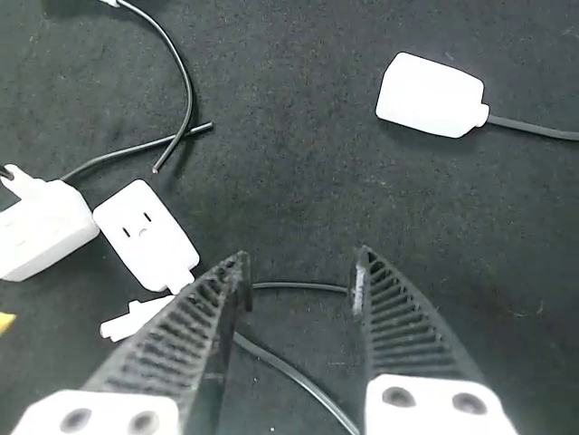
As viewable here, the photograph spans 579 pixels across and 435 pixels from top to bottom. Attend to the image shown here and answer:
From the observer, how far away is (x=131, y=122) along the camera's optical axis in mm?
229

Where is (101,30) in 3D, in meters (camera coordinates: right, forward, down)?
(-0.108, 0.245, -0.107)

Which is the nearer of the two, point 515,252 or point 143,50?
point 515,252

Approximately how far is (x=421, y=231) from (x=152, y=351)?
6.08 inches

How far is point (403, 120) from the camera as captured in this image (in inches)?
8.41

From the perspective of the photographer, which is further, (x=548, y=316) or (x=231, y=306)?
(x=548, y=316)

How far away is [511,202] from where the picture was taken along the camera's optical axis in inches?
8.24

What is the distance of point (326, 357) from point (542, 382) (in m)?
0.099

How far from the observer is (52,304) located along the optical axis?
20.7 centimetres

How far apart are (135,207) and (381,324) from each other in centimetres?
14.0

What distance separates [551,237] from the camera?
8.03 inches

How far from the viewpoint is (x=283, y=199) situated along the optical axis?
21.5 centimetres

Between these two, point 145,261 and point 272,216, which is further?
point 272,216

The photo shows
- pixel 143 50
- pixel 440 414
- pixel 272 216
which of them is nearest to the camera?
pixel 440 414

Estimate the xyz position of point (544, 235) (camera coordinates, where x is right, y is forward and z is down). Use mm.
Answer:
(129, 204, 12)

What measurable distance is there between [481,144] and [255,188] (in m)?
0.121

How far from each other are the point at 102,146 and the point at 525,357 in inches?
9.36

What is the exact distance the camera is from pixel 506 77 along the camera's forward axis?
22.6 centimetres

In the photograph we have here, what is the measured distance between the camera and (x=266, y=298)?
20.3cm

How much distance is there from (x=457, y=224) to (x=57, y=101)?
8.98 inches

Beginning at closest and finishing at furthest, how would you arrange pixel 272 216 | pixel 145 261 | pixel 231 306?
1. pixel 231 306
2. pixel 145 261
3. pixel 272 216

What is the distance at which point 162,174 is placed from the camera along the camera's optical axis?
0.221 metres

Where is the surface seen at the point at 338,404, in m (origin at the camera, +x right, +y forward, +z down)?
(0.025, 0.190, 0.089)
